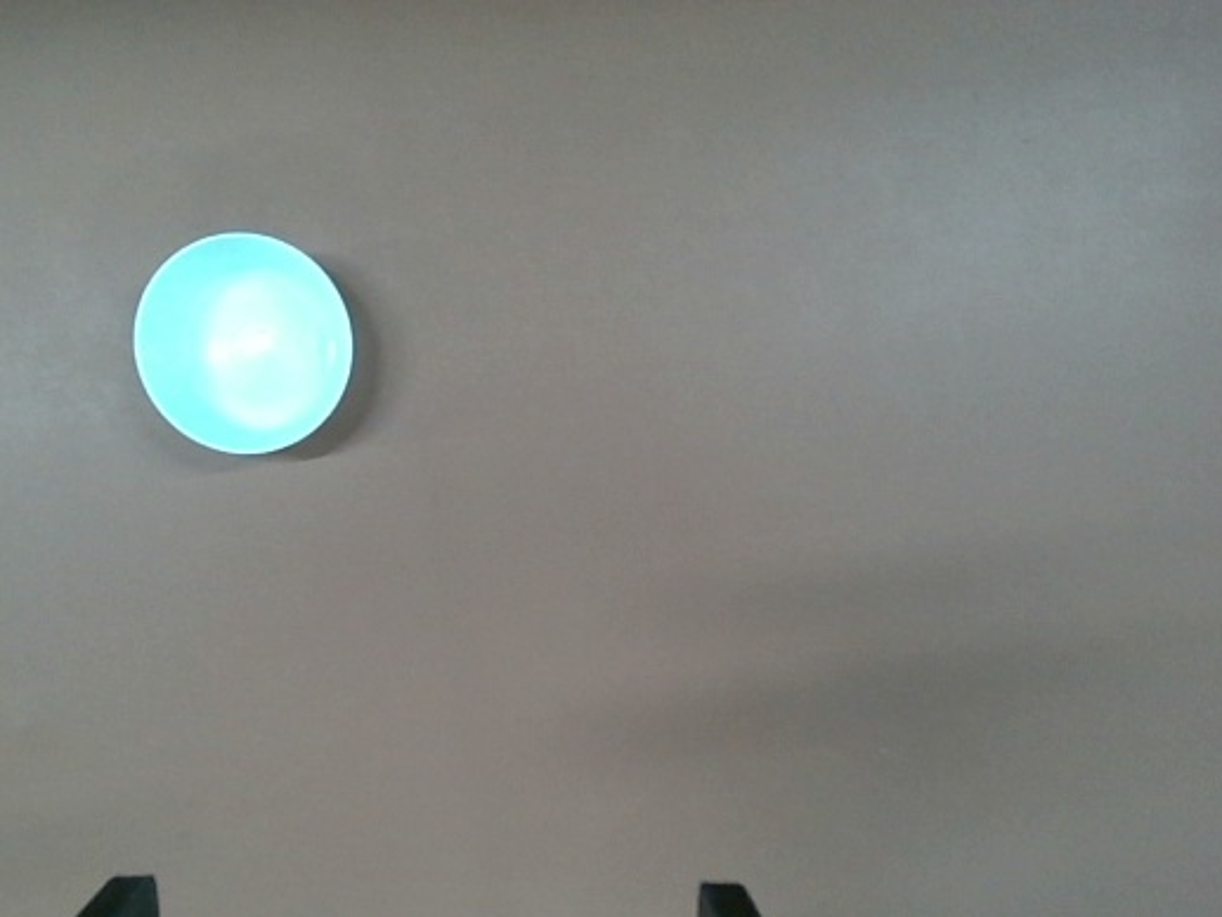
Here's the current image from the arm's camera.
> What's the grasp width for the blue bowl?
120 mm
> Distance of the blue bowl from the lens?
540 mm
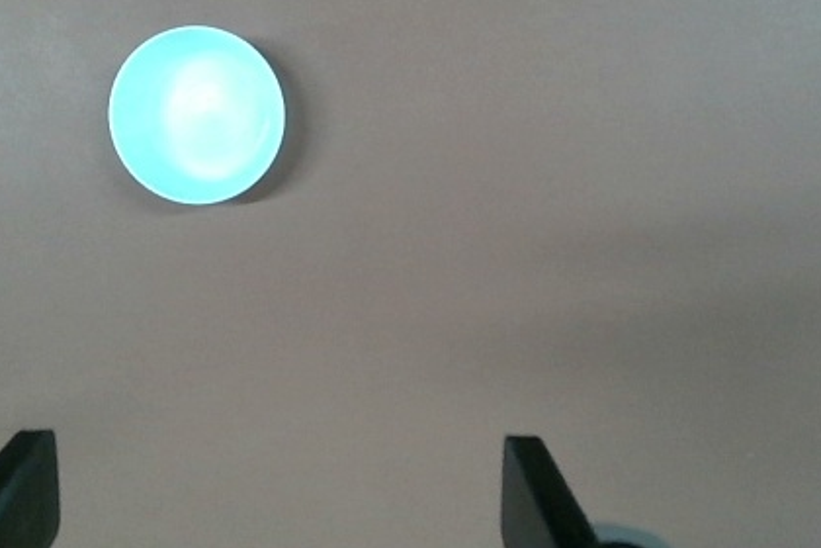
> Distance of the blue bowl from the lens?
550 mm
